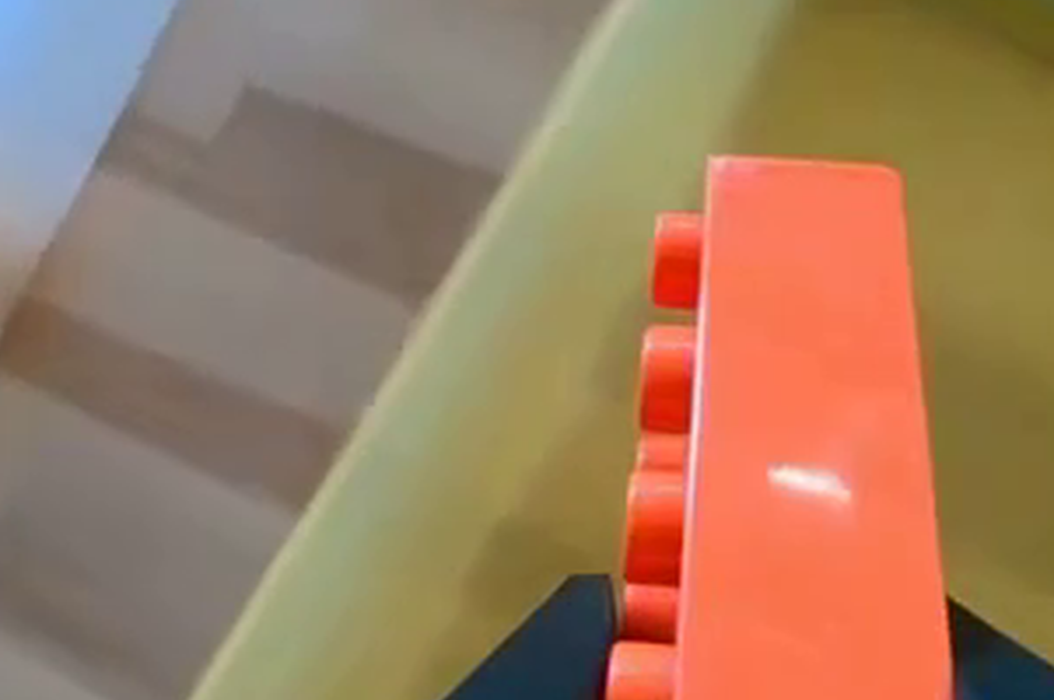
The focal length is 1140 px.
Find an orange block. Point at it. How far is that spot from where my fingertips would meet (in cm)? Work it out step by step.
Where the fingertips would meet: at (731, 618), depth ≈ 10.9 cm
Orange block: at (782, 698), depth ≈ 7.8 cm
Forward = object depth - fingertip depth = 7.8 - 10.9 = -3.1 cm
Right of the fingertips ≈ 0.1 cm
Down from the fingertips ≈ 0.0 cm
Straight-line distance = sqrt(forward^2 + right^2 + down^2) = sqrt((-3.1)^2 + 0.1^2 + 0.0^2) = 3.1 cm
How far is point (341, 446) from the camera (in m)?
0.209
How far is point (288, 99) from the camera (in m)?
0.221
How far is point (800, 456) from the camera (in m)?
0.091
